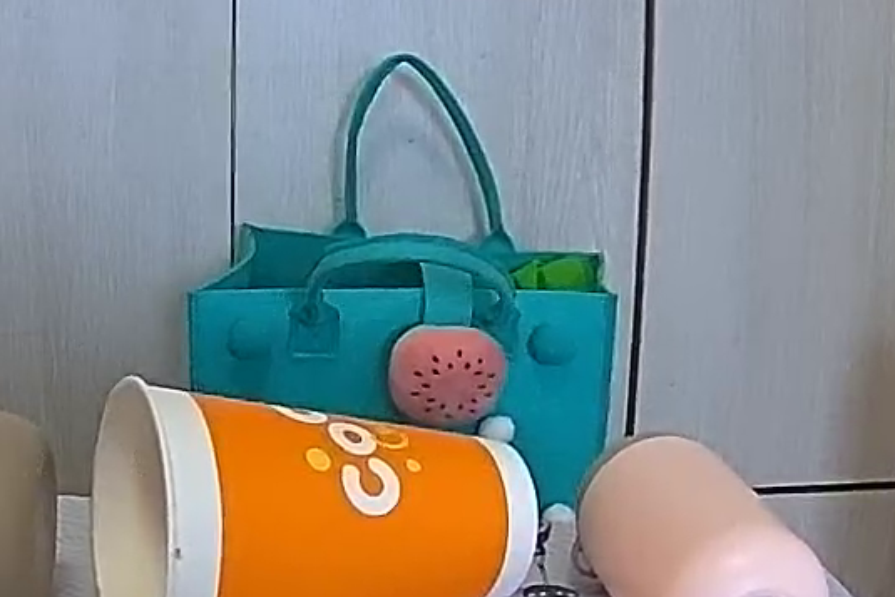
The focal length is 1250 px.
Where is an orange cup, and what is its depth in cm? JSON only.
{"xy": [318, 525], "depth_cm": 37.1}
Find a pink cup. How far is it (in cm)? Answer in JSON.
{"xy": [703, 567], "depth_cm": 34.8}
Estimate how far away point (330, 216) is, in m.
1.009
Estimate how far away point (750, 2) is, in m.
0.996
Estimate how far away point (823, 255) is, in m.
1.060
